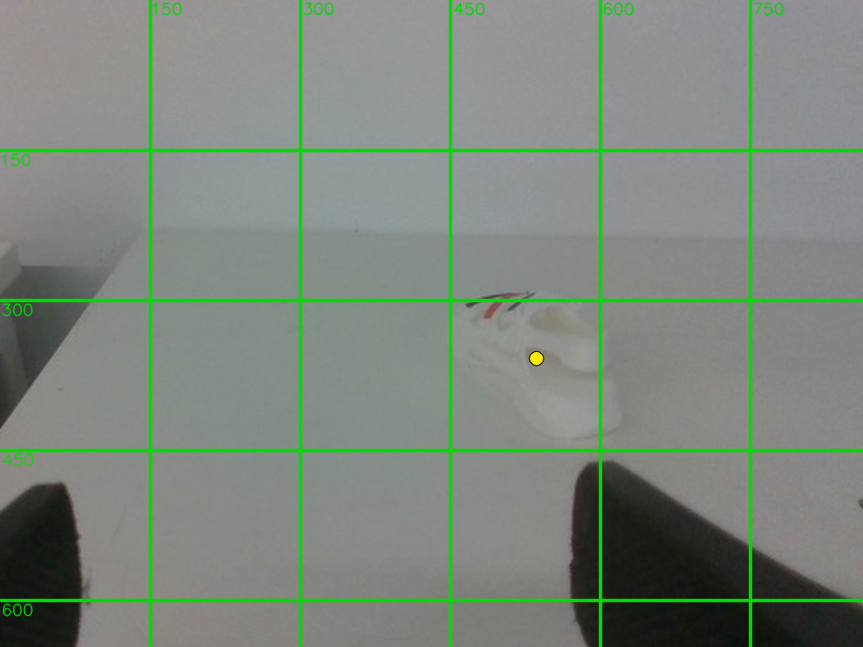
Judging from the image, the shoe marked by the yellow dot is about 10 cm long.
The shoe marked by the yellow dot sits 42 cm from the camera.
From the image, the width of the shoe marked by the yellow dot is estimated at 6 cm.
